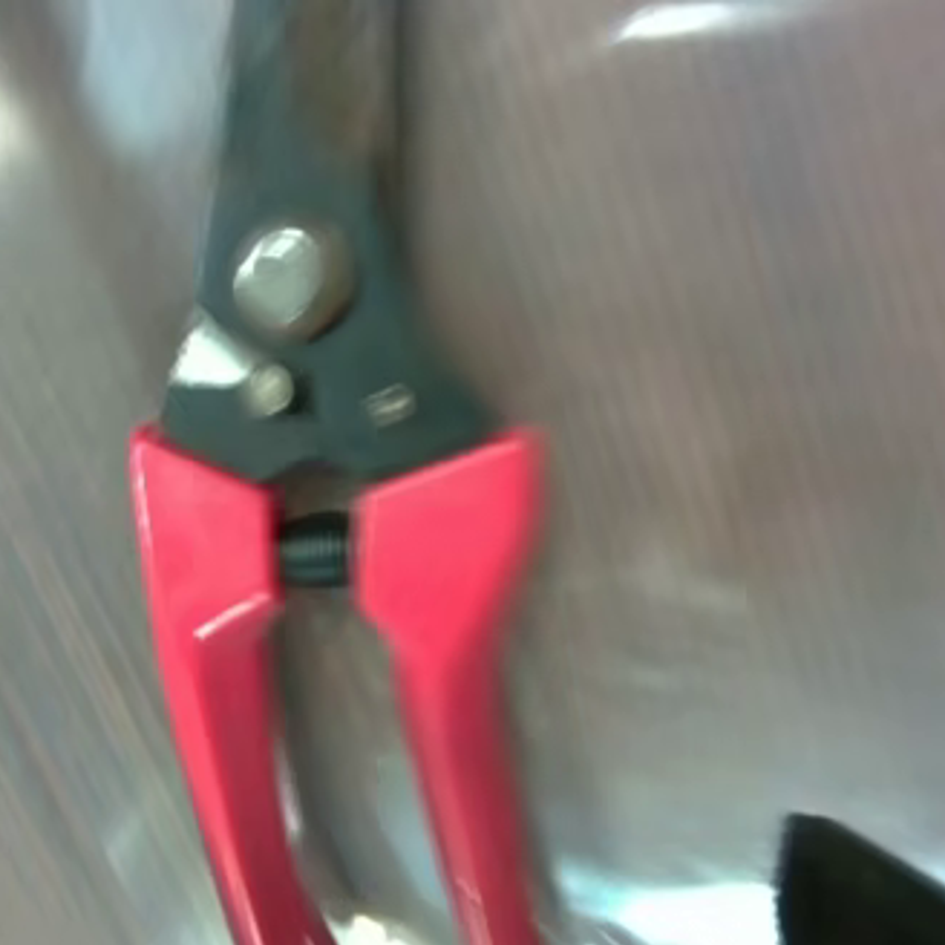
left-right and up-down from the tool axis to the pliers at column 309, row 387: 0.7 cm left / 3.9 cm up
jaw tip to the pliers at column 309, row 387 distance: 5.2 cm
